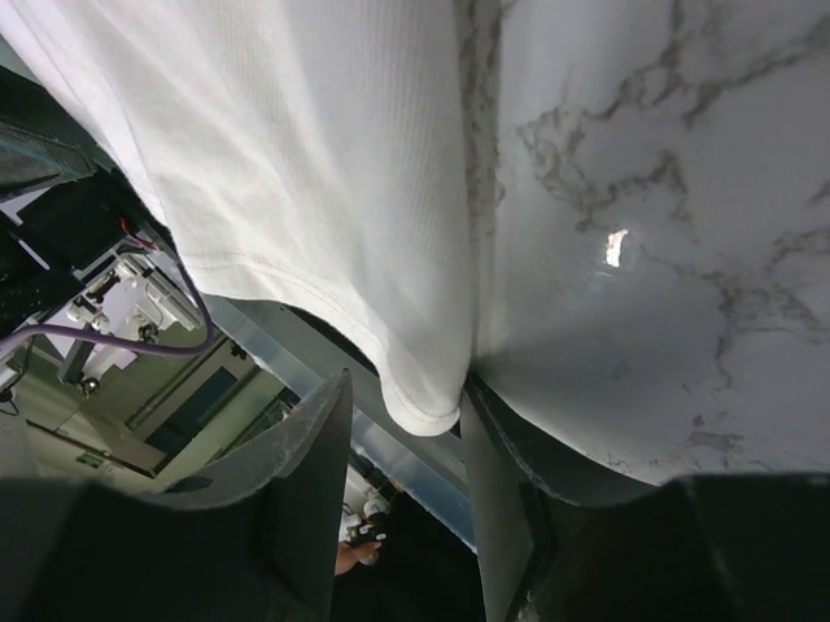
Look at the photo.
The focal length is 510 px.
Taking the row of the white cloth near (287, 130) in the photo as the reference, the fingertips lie below it.
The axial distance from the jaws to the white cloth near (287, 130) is 1.0 centimeters.
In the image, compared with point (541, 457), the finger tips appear higher.
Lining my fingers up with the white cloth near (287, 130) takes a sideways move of 2.2 centimeters left.
